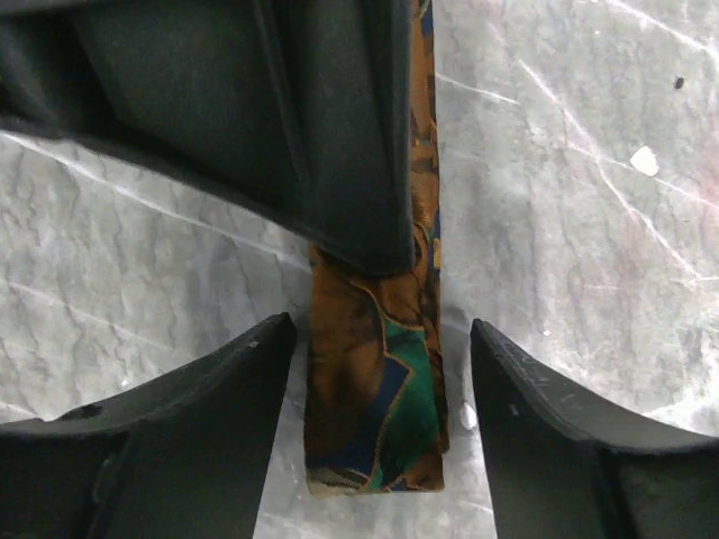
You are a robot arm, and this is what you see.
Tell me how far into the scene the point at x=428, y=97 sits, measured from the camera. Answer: about 15.3 cm
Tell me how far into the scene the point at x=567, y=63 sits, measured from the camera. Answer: about 16.1 cm
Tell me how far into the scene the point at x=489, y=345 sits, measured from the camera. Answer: about 11.4 cm
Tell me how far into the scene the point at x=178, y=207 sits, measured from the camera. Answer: about 15.7 cm
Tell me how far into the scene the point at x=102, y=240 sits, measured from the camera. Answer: about 15.7 cm
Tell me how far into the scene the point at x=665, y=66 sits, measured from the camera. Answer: about 16.1 cm
